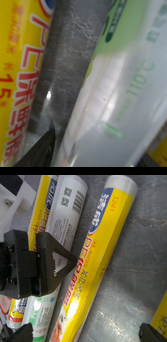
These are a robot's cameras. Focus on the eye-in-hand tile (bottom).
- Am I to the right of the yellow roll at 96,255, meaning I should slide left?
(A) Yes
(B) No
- B
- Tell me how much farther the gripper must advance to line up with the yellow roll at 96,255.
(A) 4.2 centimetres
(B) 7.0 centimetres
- B
